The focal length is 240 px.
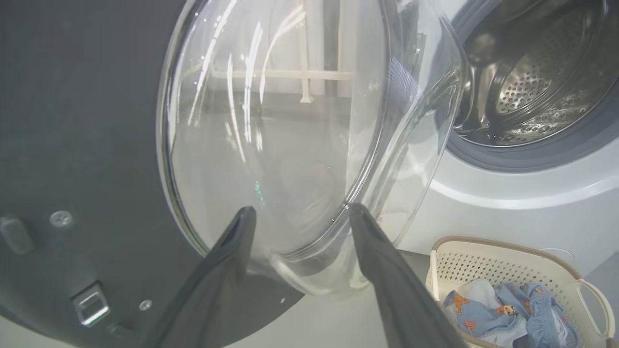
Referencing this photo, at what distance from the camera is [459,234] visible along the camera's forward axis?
0.53m

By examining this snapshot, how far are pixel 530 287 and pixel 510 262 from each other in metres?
0.06

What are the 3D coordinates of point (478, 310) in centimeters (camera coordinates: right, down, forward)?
(31.7, 26.6, 43.2)

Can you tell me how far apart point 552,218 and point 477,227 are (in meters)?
0.13

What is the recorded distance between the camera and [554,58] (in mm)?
538

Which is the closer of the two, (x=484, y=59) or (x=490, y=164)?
(x=490, y=164)

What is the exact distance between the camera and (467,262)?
0.53 meters

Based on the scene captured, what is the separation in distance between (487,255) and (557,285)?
0.13 m

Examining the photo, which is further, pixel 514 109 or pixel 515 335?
pixel 514 109

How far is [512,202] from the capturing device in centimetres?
45.9

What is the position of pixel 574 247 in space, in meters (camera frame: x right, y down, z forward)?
(0.547, 0.166, 0.461)

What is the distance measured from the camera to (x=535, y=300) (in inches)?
16.11

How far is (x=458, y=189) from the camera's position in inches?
18.88

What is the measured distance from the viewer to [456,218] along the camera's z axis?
19.90 inches

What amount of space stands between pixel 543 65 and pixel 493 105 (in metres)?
0.14

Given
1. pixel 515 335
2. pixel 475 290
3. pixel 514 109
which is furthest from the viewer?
pixel 514 109

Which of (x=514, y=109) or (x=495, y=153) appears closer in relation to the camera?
(x=495, y=153)

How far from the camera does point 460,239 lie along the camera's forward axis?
1.672 ft

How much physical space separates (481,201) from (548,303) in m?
0.20

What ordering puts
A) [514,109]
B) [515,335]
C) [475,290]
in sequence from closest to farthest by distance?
[515,335] → [475,290] → [514,109]

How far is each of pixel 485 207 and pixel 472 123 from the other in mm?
329

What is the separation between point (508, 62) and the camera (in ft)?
1.90

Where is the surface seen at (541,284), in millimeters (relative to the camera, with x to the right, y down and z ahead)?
(459, 233, 447)
